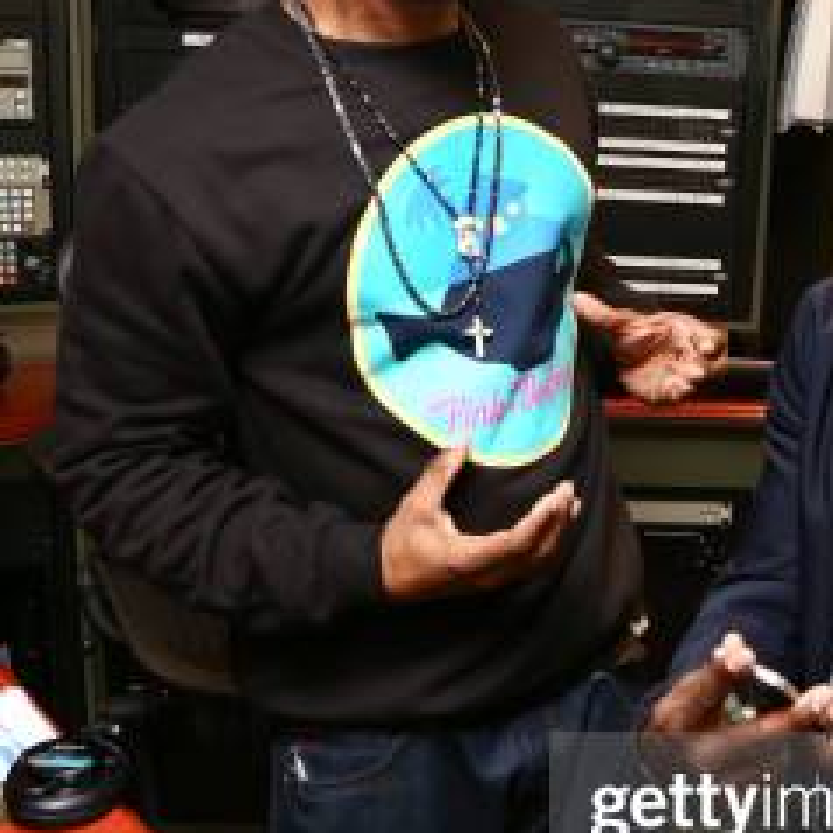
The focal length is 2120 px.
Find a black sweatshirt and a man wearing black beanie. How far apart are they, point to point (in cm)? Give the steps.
Black sweatshirt: pixel (344, 358), depth ≈ 193.2 cm
Man wearing black beanie: pixel (393, 404), depth ≈ 193.6 cm
Difference across the image ≈ 6.0 cm
Depth difference = 193.6 − 193.2 = 0.4 cm
Total distance = √(difference across the image² + depth difference²) = √(6.0² + 0.4²) = 6.0 cm
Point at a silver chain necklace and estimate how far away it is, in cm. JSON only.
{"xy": [467, 218], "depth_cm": 197.7}
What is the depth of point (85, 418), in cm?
190.0
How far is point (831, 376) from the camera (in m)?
1.89
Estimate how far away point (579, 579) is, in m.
2.06
